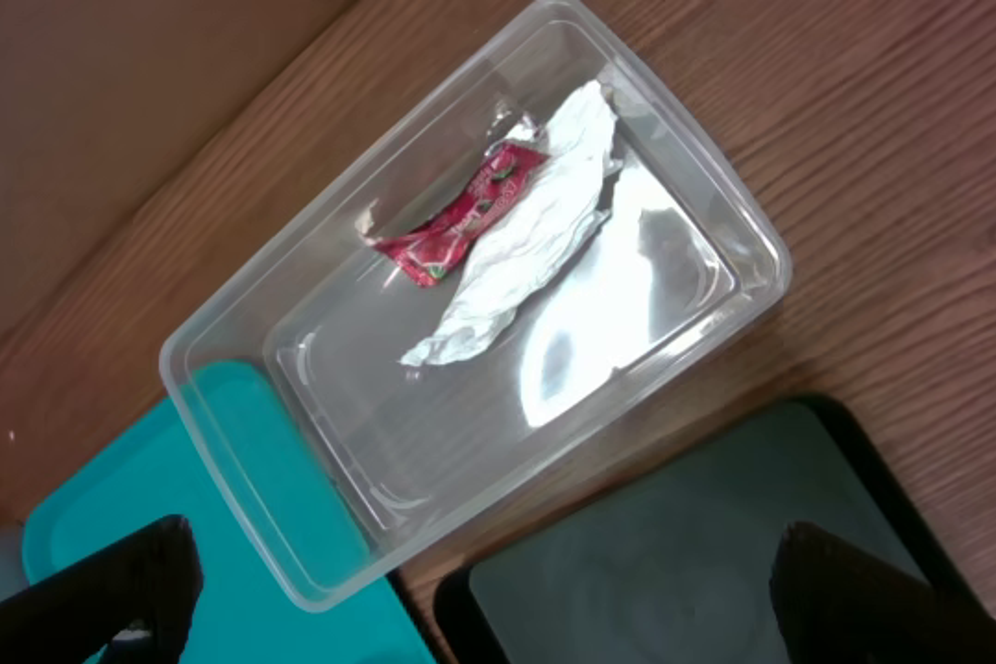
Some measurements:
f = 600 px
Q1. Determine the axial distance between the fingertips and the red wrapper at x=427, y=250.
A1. 30.6 centimeters

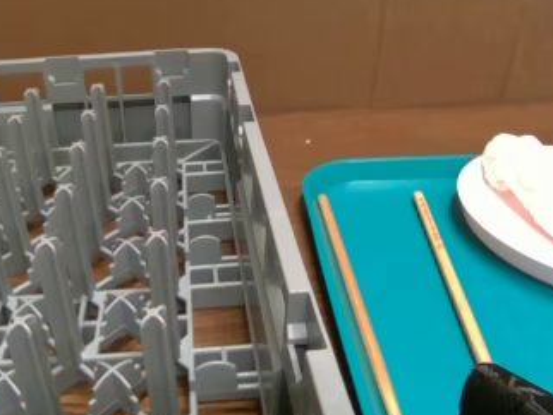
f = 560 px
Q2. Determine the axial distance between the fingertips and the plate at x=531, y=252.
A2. 22.5 centimeters

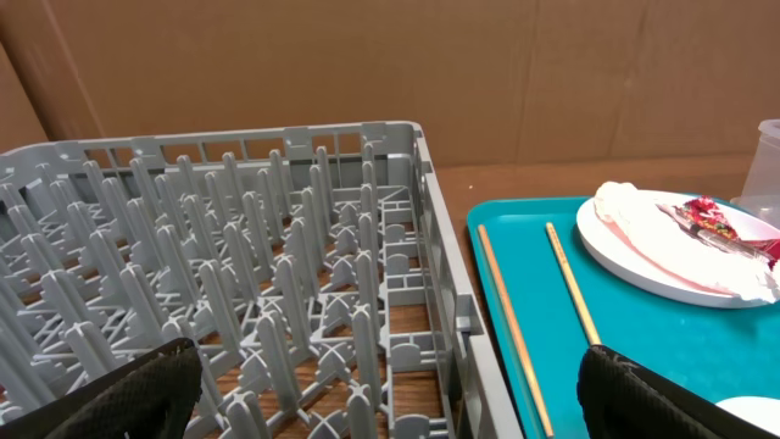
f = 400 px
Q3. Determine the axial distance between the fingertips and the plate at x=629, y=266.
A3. 22.5 centimeters

